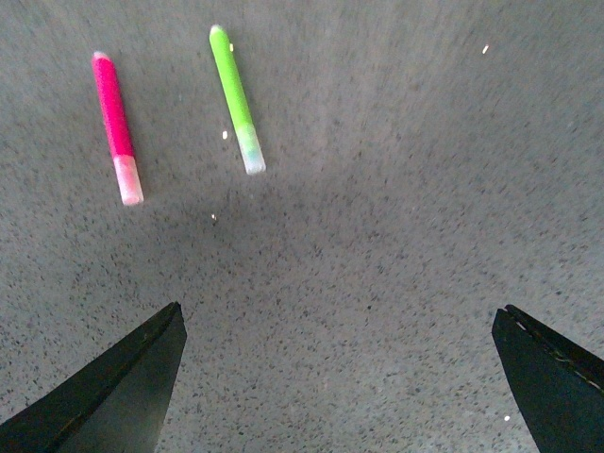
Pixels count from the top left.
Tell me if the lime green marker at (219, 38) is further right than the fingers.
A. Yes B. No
B. No
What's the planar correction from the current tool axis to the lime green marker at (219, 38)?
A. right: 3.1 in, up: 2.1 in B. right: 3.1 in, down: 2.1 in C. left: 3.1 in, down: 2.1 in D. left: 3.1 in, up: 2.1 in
D. left: 3.1 in, up: 2.1 in
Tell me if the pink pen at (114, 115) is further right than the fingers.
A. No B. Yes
A. No
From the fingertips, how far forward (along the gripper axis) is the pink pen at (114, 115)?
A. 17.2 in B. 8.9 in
B. 8.9 in
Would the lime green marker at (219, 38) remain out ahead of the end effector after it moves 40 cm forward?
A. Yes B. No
B. No
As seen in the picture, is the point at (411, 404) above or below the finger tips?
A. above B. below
B. below
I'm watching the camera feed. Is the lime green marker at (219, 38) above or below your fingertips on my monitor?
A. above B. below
A. above
